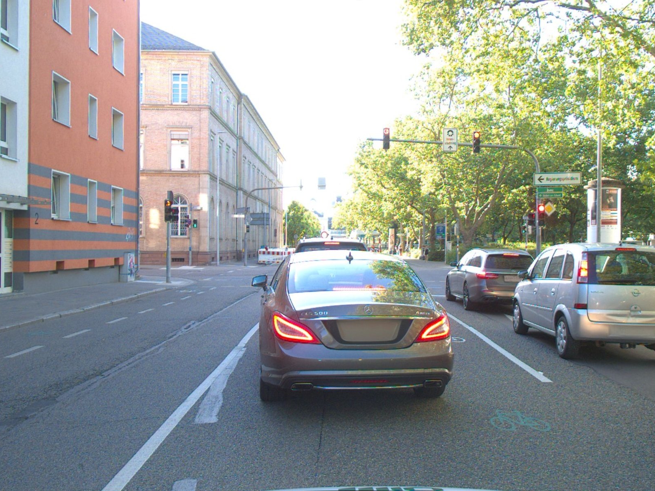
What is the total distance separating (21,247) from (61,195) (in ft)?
9.86

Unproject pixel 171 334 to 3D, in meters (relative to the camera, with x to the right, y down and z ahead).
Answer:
(-2.71, 1.48, 11.62)

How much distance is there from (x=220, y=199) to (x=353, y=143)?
25.8 m

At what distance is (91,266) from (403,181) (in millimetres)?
45909

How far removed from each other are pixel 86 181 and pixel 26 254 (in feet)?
14.4

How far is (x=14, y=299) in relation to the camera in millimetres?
17432

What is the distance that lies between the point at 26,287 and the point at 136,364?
11126 millimetres

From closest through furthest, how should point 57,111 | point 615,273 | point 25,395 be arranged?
point 25,395 < point 615,273 < point 57,111

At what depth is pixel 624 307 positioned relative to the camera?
878 cm

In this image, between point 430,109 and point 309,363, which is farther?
point 430,109

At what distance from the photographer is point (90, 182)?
2282 centimetres

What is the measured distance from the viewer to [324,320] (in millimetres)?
5625

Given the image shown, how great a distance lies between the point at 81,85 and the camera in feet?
70.7

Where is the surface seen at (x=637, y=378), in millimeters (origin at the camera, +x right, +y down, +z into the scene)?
(3742, 1531, 7837)

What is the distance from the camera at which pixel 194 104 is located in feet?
146

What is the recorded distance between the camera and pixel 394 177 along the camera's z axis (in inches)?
2617

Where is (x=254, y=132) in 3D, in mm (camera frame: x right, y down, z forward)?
(-7285, -10756, 66150)

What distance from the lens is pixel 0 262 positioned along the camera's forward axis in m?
17.8

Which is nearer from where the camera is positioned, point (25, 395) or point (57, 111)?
point (25, 395)

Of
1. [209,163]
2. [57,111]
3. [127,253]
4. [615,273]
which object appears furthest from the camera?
[209,163]

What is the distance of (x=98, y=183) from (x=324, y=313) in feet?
63.2

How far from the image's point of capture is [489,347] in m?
9.97
